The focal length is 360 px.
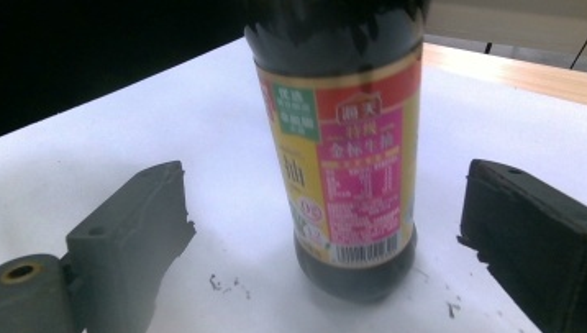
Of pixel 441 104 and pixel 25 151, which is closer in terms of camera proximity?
pixel 441 104

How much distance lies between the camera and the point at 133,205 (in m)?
0.06

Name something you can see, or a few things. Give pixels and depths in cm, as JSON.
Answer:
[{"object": "bottle", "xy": [338, 150], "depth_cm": 12.9}]

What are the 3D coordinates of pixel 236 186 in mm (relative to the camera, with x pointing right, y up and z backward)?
(-46, -16, -288)

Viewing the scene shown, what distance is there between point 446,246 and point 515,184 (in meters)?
0.14

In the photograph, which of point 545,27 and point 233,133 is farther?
point 545,27

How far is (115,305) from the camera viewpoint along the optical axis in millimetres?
60

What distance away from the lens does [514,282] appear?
83 millimetres

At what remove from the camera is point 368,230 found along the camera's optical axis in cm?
15.4

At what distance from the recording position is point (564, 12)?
117.4 cm

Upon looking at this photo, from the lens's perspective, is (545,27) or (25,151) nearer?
(25,151)

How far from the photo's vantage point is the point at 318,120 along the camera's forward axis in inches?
4.84

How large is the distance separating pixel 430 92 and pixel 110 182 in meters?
0.32

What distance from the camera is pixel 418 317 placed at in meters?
0.18

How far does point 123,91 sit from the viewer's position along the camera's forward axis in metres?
0.49

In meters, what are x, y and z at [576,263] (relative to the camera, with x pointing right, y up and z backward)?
(0.053, -0.018, -0.067)

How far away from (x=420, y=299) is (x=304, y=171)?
0.10m

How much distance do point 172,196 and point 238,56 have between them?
18.90 inches
